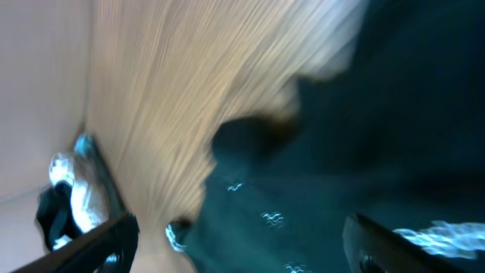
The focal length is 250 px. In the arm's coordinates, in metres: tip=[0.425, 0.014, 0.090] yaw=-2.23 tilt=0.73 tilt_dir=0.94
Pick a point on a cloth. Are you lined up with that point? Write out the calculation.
Cloth: at (380, 158)
Going straight down, the gripper lands at: (325, 153)
Gap right in the image ≈ 0.028 m
Gap up in the image ≈ 0.005 m (as if seen from straight overhead; perspective puts the point's pixel below the landing spot)
Image right, in the arm's axes = (cos(yaw), sin(yaw)) = (cos(-2.23), sin(-2.23)) = (-0.612, -0.790)
Image up, in the arm's axes = (-sin(yaw), cos(yaw)) = (0.790, -0.612)
Move = gap right × image right + gap up × image up = 0.028 × (-0.612, -0.790) + 0.005 × (0.790, -0.612) = (-0.013, -0.025) m
Goal = tip + move = (0.425, 0.014) + (-0.013, -0.025) = (0.412, -0.011) m
Length of the move = √((-0.013)² + (-0.025)²) = 0.028 m
Lined up (within 0.02 m)? 0.028 ≥ 0.02, so no
